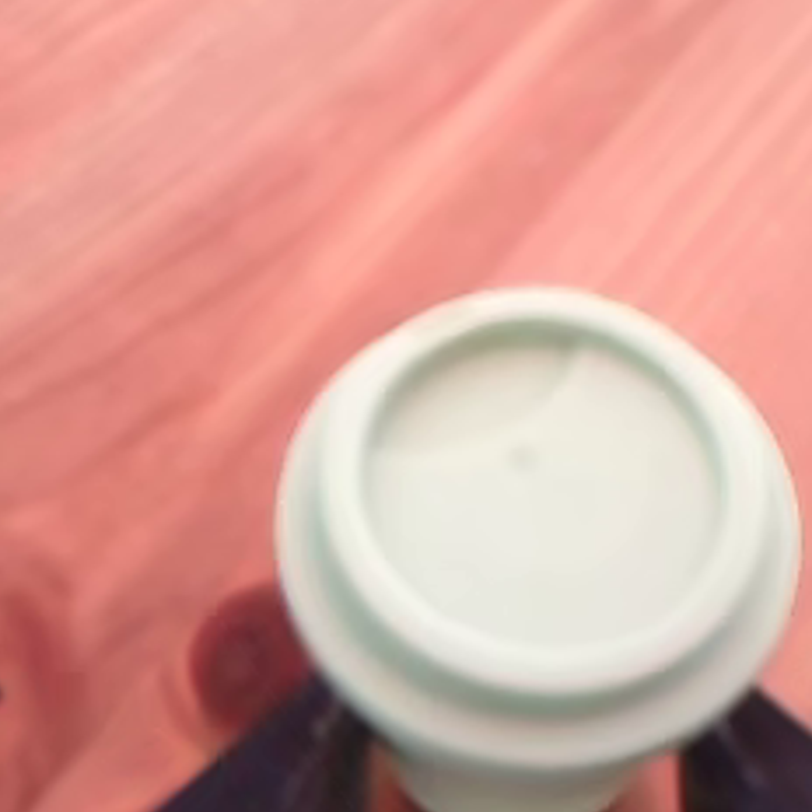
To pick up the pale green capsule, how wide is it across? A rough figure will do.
4 centimetres
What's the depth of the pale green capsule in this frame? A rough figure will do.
11 centimetres
